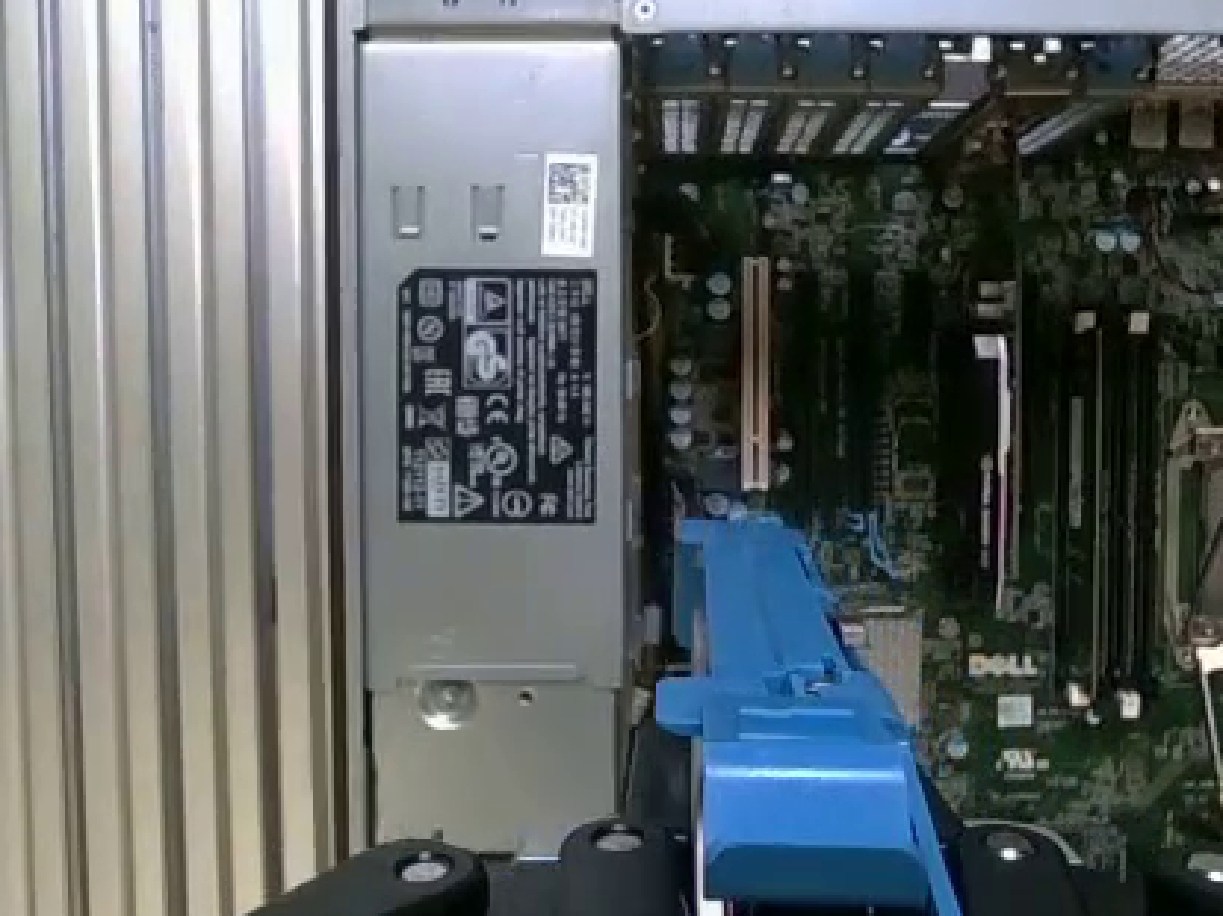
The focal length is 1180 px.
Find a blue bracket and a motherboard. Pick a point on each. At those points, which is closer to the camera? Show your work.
Blue bracket: at (813, 814), depth ≈ 10.7 cm
Motherboard: at (1109, 400), depth ≈ 44.5 cm
Comparison: 10.7 < 44.5
Closer: blue bracket
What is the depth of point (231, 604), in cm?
47.6
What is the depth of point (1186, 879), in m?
0.11
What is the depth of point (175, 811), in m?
0.48
